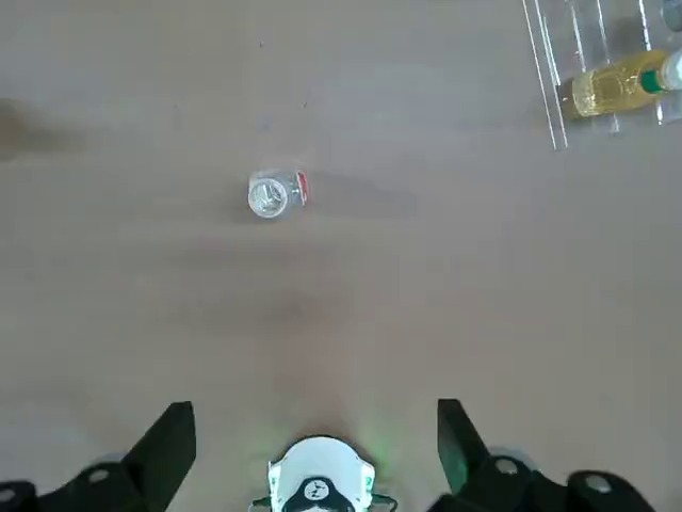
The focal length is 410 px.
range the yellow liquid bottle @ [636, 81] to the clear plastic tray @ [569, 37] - 14.7 cm
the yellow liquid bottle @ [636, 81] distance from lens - 48.3 cm
